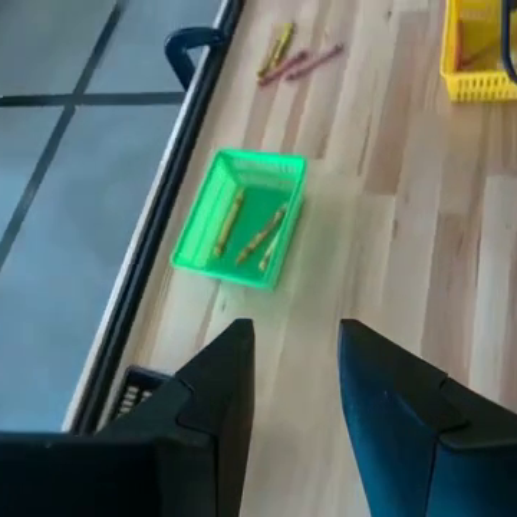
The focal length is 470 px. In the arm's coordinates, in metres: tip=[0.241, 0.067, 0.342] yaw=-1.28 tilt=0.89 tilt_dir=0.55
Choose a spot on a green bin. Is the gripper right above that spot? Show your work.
Green bin: pixel (266, 174)
Going straight down, the gripper lands at: (397, 470)
Gap right in the image ≈ -0.100 m
Gap up in the image ≈ 0.315 m
Image right, in the arm's axes = (cos(yaw), sin(yaw)) = (cos(-1.28), sin(-1.28)) = (0.287, -0.958)
Image up, in the arm's axes = (-sin(yaw), cos(yaw)) = (0.958, 0.287)
Move = gap right · image right + gap up · image up = -0.100 · (0.287, -0.958) + 0.315 · (0.958, 0.287) = (0.273, 0.186) m
Target = tip + move = (0.241, 0.067) + (0.273, 0.186) = (0.514, 0.253) m
Length of the move = √(0.273² + 0.186²) = 0.330 m
Lined up (within 0.02 m)? 0.330 ≥ 0.02, so no
